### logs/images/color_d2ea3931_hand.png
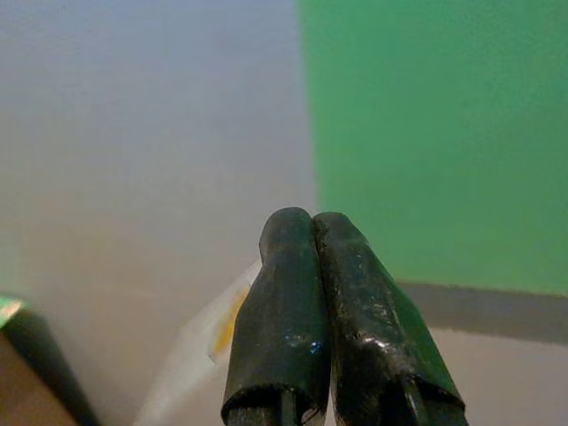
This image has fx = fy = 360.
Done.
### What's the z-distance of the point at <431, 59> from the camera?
~169 millimetres.

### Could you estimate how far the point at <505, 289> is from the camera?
~207 millimetres.

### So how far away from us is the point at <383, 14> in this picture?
~169 millimetres.

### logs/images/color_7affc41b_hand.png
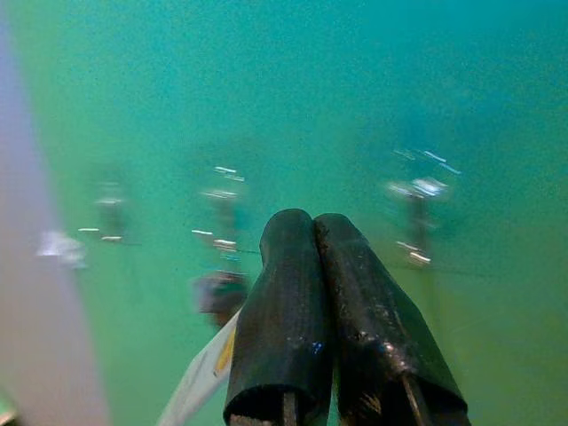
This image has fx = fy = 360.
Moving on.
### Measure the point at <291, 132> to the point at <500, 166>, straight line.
~74 millimetres.

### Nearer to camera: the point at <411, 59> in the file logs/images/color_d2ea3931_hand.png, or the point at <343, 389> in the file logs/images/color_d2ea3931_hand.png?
The point at <343, 389> in the file logs/images/color_d2ea3931_hand.png.

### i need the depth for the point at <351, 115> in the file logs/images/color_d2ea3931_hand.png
~191 millimetres.

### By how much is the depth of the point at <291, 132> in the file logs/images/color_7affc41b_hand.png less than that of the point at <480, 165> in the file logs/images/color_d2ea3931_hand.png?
36 millimetres.

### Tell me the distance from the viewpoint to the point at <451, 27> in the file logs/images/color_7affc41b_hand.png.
~105 millimetres.

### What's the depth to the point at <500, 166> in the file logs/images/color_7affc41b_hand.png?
~108 millimetres.

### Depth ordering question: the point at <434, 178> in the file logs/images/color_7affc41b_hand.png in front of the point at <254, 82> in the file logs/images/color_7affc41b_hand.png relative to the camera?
Yes.

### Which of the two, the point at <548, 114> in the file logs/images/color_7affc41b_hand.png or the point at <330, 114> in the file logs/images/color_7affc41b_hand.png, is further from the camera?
The point at <330, 114> in the file logs/images/color_7affc41b_hand.png.

